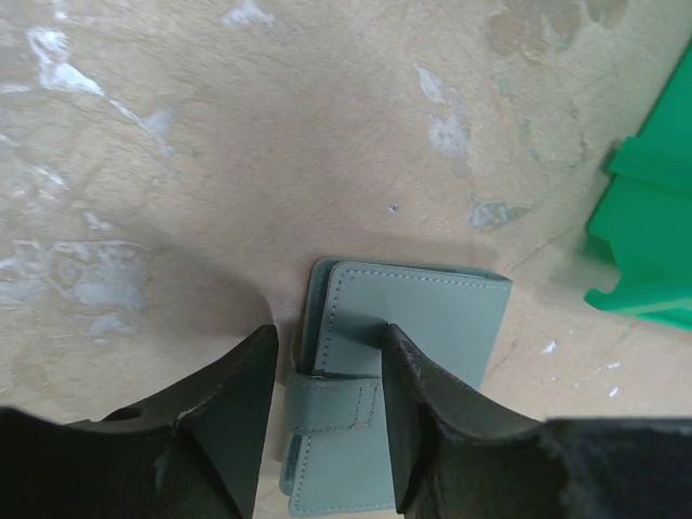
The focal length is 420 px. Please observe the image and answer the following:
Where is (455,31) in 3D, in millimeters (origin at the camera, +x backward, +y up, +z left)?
(-131, 73, -33)

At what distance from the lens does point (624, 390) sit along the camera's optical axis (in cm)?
24.3

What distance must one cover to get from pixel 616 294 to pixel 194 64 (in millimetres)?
160

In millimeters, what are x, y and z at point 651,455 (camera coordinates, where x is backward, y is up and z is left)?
(-31, -14, -22)

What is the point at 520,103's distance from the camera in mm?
148

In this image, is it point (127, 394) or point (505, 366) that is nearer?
point (127, 394)

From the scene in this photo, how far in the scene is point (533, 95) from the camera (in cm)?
14.8

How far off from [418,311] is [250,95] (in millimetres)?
92

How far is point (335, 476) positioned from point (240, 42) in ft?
0.52

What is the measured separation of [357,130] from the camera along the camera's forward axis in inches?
5.28

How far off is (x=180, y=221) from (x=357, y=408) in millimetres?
92

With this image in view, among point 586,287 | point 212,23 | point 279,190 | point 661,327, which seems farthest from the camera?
point 661,327

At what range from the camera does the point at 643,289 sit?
0.476ft

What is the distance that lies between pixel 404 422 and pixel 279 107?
93mm

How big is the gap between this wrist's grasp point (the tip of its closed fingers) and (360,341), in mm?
12

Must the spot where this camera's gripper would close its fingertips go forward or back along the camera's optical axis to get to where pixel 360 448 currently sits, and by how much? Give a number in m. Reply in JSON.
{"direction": "forward", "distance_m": 0.019}

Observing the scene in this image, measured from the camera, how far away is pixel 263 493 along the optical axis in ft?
0.61

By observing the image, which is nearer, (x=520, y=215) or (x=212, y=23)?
(x=212, y=23)

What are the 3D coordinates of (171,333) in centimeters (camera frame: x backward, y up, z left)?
(-14.3, -2.4, 6.1)

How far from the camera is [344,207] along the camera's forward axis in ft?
0.47

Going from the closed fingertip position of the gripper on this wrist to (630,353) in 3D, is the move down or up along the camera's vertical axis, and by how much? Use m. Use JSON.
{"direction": "down", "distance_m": 0.025}

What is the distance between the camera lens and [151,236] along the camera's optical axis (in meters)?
0.13

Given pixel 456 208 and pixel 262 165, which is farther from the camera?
pixel 456 208

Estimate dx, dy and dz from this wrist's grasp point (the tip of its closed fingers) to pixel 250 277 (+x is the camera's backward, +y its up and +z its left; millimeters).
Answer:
(5, 20, 26)

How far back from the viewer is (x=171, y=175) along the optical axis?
0.12m

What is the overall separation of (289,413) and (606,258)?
157 mm

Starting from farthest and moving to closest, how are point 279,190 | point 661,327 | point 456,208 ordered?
point 661,327 > point 456,208 > point 279,190
